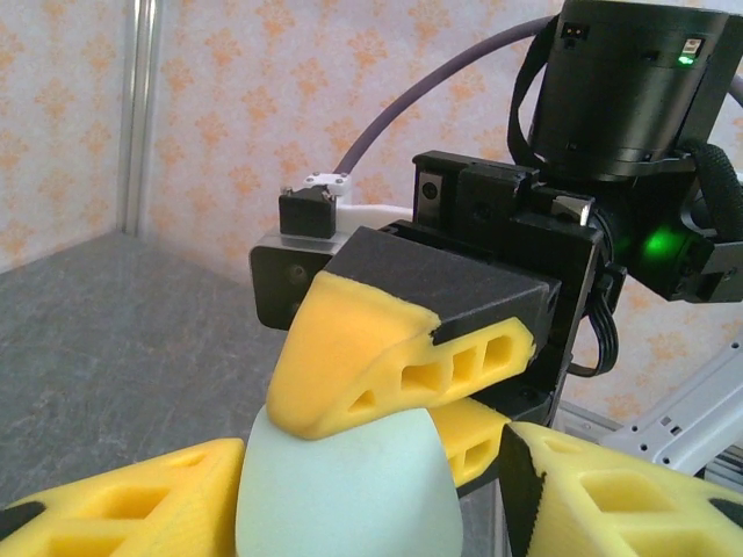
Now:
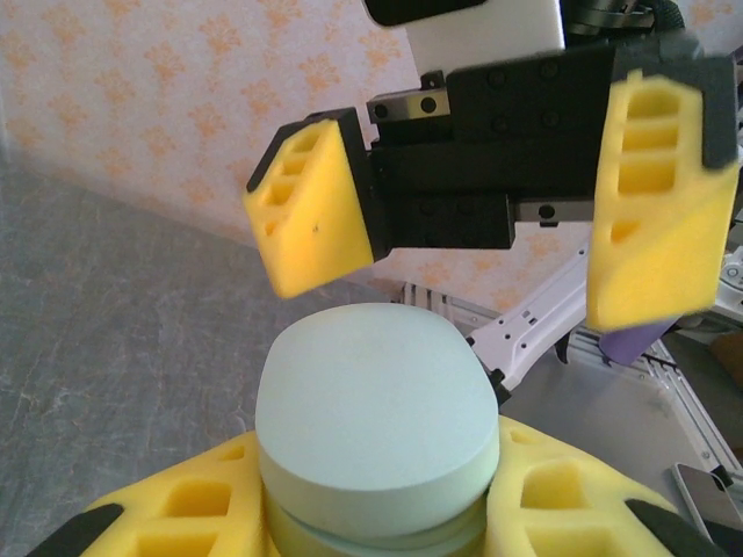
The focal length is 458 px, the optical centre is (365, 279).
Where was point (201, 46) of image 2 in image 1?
[325, 145]
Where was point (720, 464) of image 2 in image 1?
out of view
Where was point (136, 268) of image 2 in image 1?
[244, 345]
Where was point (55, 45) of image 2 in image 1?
[201, 145]
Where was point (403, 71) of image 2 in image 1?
hidden
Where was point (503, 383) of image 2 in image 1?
hidden
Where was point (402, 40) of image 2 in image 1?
hidden
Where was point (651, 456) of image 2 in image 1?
out of view
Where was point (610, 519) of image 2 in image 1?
on the gripper
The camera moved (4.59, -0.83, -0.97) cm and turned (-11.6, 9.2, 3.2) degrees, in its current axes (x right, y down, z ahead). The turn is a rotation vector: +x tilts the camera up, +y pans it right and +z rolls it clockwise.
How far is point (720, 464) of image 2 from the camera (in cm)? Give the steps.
In image 1: out of view, so can't triangulate
Estimated depth ≈ 71.2 cm
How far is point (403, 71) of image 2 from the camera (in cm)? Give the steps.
In image 1: hidden, so can't triangulate
Estimated depth ≈ 62.8 cm
